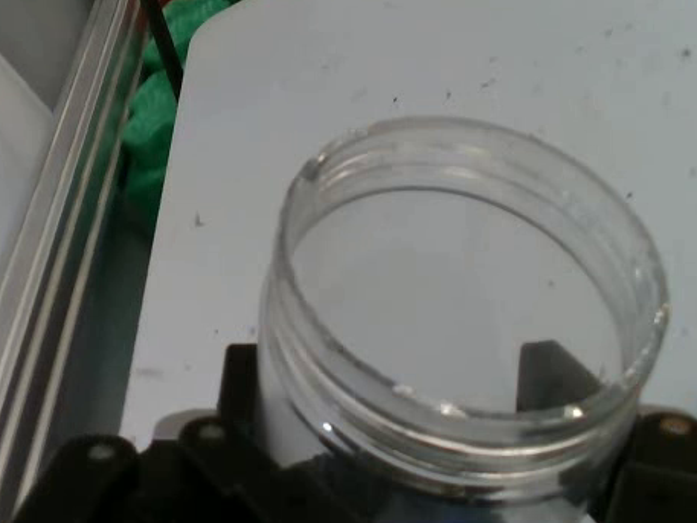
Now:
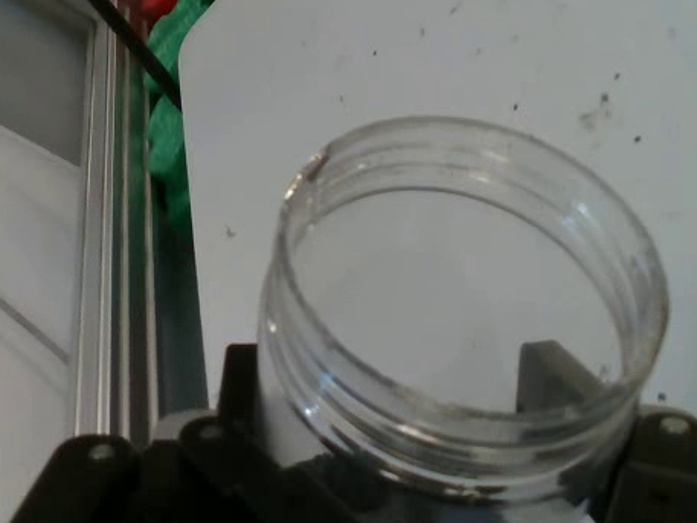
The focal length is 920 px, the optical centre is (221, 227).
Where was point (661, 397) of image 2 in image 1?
hidden
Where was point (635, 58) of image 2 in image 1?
[650, 185]
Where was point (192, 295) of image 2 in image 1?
[120, 272]
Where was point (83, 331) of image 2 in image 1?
[10, 270]
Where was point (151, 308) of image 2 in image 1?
[85, 271]
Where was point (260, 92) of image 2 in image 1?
[267, 99]
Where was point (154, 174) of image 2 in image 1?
[126, 143]
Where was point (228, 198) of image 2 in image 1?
[204, 189]
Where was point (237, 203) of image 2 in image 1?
[213, 196]
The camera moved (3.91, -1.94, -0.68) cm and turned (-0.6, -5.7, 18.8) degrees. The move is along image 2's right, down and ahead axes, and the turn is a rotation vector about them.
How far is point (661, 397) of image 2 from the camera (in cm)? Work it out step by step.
Match in image 1: hidden, so can't triangulate
Depth by eye ~ 35.4 cm
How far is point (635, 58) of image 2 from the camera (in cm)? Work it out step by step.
Match in image 1: (650, 185)
Lens distortion: small
Without the rotation = (650, 185) rotated by (0.6, 5.7, -18.8) degrees = (725, 14)
Parallax in x = 725 - 635 = 90 px
Pixels from centre = 725 - 221 = 504 px
Depth = (focal length * move right - pixels from centre * move ahead) / parallax = (920 * 3.91 - 504 * (-0.68)) / 90 = (3597.2 - (-342.72)) / 90 = 3939.92 / 90 = 43.8 cm
